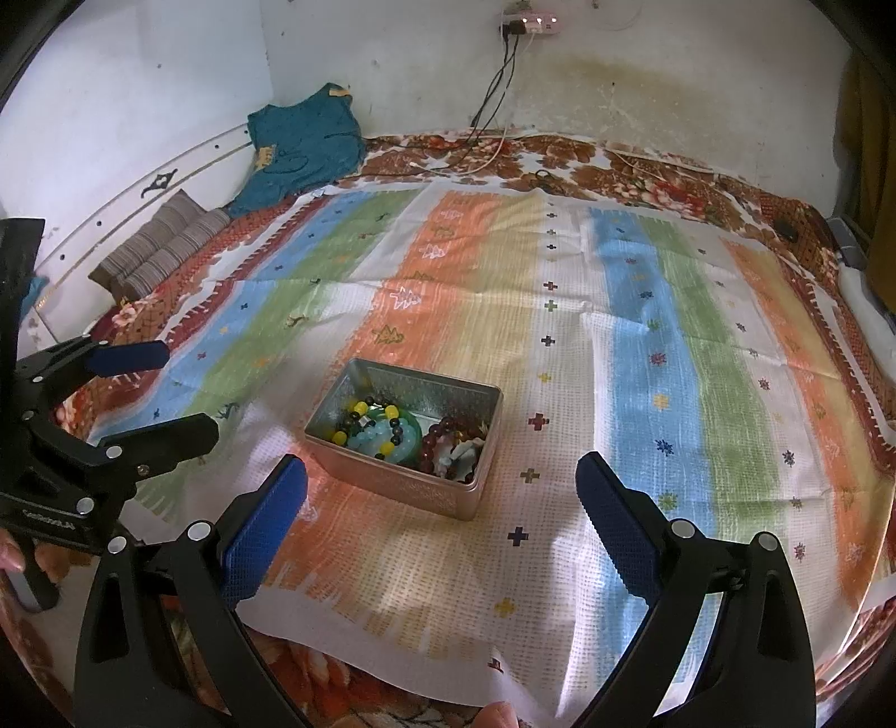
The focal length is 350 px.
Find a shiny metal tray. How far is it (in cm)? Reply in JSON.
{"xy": [430, 395], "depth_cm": 30.7}
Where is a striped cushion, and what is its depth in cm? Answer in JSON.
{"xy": [169, 220], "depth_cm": 64.5}
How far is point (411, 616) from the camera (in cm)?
19.6
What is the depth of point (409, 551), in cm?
23.8
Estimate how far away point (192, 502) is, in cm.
24.1
